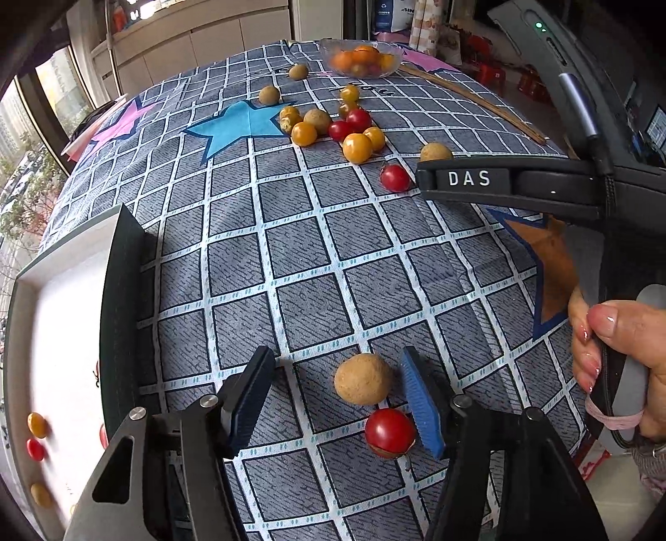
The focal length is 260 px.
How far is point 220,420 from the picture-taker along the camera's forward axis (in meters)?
0.07

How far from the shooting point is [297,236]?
15.6 cm

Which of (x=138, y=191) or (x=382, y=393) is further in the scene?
(x=138, y=191)

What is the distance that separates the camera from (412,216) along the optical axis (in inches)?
6.39

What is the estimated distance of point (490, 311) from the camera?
0.13 meters

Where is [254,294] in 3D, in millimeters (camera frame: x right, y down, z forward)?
(-46, 6, 139)

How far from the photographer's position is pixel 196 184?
0.593 ft

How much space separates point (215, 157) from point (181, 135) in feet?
0.26

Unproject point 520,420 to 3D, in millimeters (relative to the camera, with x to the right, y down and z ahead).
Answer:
(63, 47, 61)

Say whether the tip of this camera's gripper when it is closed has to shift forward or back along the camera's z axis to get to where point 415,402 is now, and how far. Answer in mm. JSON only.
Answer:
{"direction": "back", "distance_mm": 41}

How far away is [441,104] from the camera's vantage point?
25.2 centimetres

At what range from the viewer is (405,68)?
1.001ft

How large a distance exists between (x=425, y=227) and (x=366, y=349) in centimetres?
8.8

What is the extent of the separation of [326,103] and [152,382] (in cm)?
30.4

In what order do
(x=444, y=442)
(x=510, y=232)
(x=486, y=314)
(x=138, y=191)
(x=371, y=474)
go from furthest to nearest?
1. (x=138, y=191)
2. (x=510, y=232)
3. (x=486, y=314)
4. (x=371, y=474)
5. (x=444, y=442)

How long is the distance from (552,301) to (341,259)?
155 millimetres

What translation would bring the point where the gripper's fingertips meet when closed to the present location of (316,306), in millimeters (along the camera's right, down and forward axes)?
(-10, -23, 6)

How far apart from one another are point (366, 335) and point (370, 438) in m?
0.05

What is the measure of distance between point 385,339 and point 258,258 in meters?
0.09

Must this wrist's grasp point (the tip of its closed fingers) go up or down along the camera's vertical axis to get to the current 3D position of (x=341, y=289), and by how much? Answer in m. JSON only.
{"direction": "up", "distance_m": 0.032}

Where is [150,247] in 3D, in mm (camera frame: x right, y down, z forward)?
(-138, -27, 153)

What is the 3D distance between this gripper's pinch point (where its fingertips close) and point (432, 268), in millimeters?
74

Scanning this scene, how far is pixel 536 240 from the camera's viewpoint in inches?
6.23

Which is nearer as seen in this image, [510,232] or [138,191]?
[510,232]

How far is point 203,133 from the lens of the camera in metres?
0.22

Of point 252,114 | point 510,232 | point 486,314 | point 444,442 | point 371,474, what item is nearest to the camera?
point 444,442

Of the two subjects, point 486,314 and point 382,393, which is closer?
point 382,393
